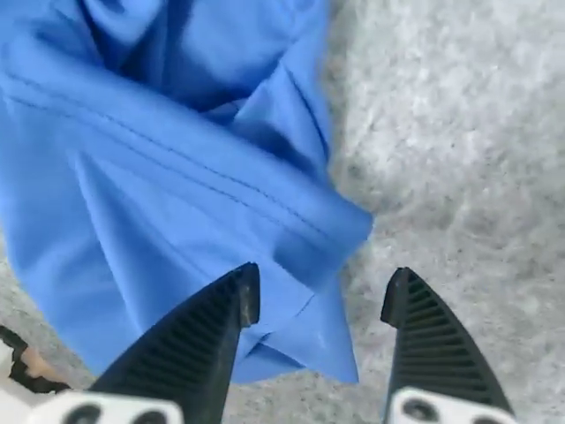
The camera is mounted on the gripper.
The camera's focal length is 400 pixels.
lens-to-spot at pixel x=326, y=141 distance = 135 mm
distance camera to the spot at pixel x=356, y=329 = 186 mm
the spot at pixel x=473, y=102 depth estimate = 129 mm
